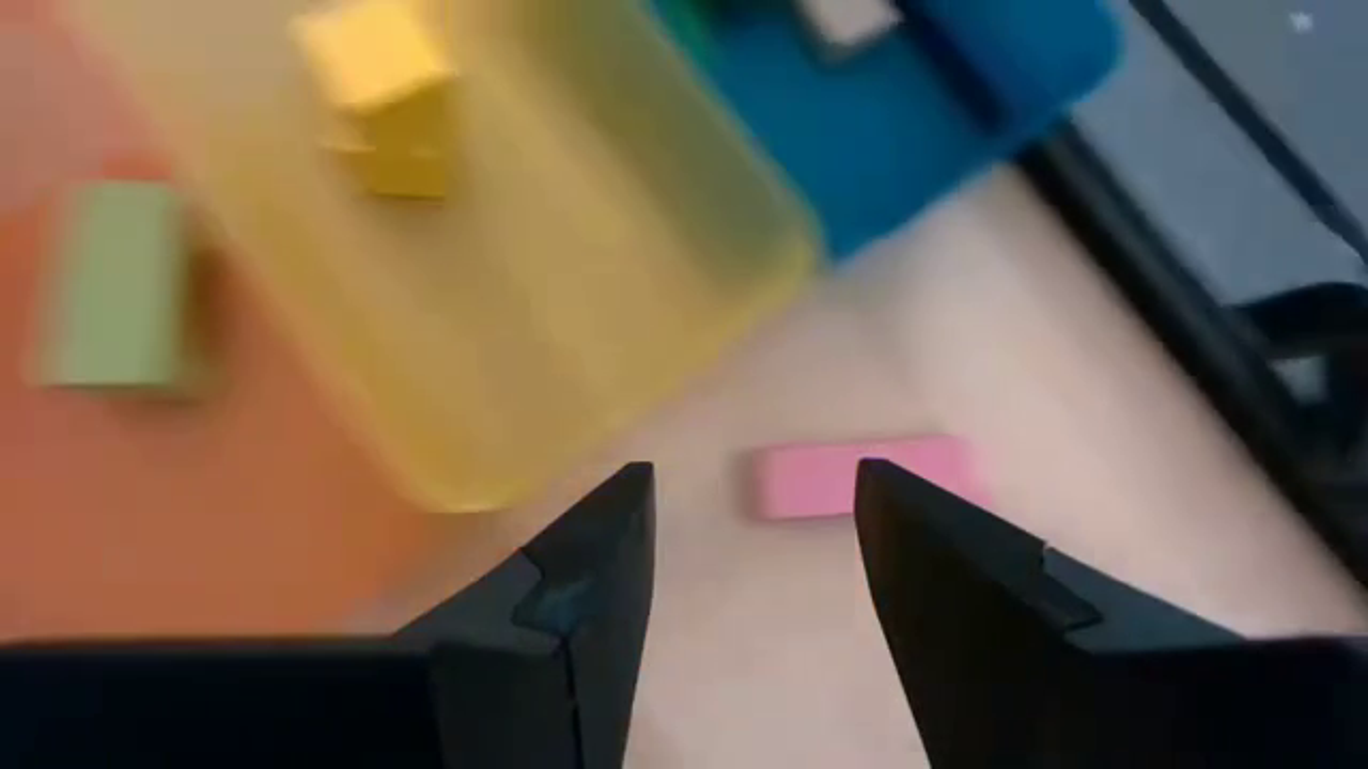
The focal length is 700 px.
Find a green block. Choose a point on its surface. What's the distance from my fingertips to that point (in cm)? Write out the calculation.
Where the fingertips would meet: at (749, 503), depth ~ 10.9 cm
Green block: at (118, 285), depth ~ 19.4 cm
Ahead = object depth - fingertip depth = 19.4 - 10.9 = 8.5 cm
Right of the fingertips ~ -17.0 cm
Down from the fingertips ~ -4.7 cm
Distance = sqrt(ahead**2 + right**2 + down**2) = sqrt(8.5**2 + (-17.0)**2 + (-4.7)**2) = 19.6 cm
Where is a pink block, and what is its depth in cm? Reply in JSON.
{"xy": [809, 481], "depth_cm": 23.4}
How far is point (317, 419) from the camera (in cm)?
22.5
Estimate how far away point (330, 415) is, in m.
0.226
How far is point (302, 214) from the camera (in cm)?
23.6
